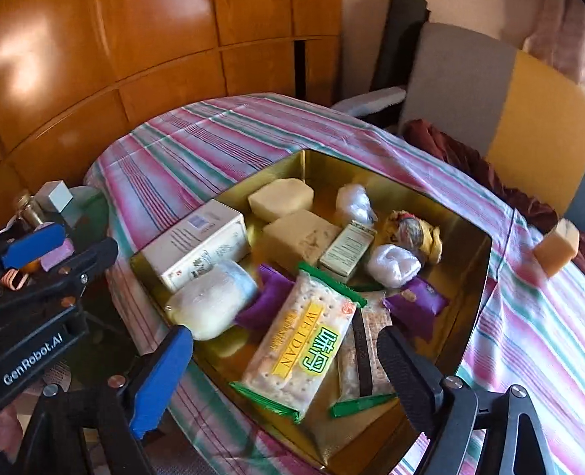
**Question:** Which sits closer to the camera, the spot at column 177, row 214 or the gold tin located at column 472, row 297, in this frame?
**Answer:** gold tin located at column 472, row 297

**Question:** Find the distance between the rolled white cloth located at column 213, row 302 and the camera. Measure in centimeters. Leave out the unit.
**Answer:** 18.6

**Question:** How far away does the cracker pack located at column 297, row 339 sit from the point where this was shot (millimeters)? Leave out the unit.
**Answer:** 164

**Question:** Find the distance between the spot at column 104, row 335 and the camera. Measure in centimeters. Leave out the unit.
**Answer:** 52.1

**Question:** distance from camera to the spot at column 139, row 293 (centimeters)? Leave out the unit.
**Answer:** 24.3

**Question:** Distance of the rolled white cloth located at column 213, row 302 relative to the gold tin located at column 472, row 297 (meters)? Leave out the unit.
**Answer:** 0.228

